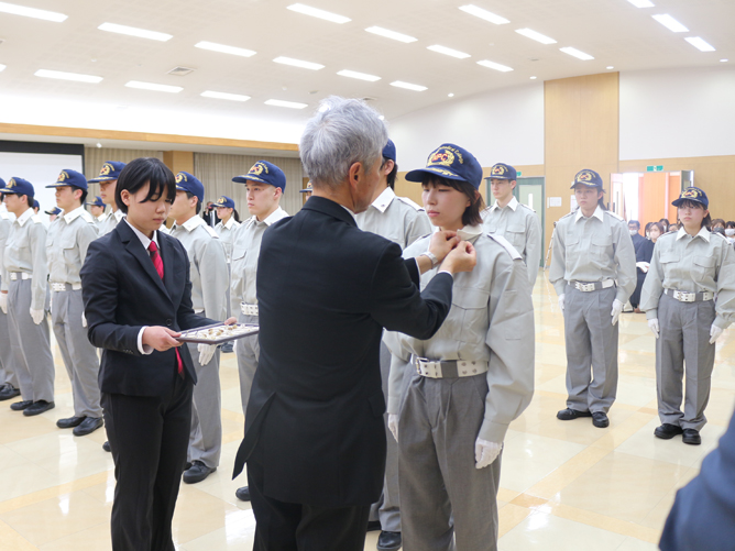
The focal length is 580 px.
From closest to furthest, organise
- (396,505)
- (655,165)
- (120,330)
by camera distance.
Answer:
(120,330), (396,505), (655,165)

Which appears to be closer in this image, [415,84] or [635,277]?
[635,277]

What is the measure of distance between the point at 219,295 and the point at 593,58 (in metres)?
13.7

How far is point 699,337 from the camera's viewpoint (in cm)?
418

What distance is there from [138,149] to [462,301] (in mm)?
19500

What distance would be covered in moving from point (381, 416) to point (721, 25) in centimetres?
1339

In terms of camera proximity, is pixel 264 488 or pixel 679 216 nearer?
pixel 264 488

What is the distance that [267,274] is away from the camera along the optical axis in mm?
1557

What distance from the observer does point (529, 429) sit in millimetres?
4410

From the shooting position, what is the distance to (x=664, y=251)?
14.3 ft

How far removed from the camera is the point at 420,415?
2.08 m

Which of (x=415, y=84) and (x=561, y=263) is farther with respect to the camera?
(x=415, y=84)

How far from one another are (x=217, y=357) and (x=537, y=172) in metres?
15.2

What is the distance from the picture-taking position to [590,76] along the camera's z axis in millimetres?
16125

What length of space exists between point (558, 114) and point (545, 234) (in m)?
3.53

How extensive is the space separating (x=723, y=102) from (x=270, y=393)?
1643cm

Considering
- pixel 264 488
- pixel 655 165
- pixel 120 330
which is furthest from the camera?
pixel 655 165

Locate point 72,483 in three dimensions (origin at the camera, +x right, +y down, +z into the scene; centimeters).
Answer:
(-187, 132, 367)

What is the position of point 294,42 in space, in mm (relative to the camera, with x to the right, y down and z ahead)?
(-1540, -4909, 12164)

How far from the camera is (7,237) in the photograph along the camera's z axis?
5.71 m

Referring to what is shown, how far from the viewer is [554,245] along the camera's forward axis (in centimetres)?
489

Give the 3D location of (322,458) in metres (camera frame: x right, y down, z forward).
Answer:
(-0.11, 0.47, 1.49)

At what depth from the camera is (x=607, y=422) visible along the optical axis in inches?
177
